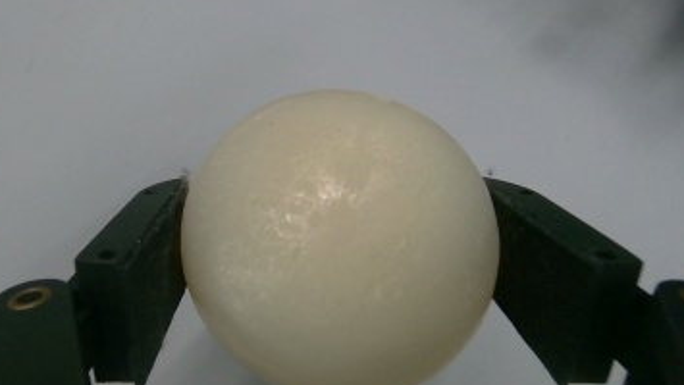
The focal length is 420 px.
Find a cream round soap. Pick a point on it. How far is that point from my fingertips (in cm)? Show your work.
Where the fingertips would meet: at (322, 208), depth ≈ 11.4 cm
Cream round soap: at (340, 224), depth ≈ 7.3 cm
Ahead = object depth - fingertip depth = 7.3 - 11.4 = -4.1 cm
Right of the fingertips ≈ 0.0 cm
Down from the fingertips ≈ 0.0 cm
Total distance = sqrt(ahead^2 + right^2 + down^2) = sqrt((-4.1)^2 + 0.0^2 + 0.0^2) = 4.1 cm
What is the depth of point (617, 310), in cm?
6.6
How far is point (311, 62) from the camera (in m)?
0.204
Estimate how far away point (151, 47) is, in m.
0.207
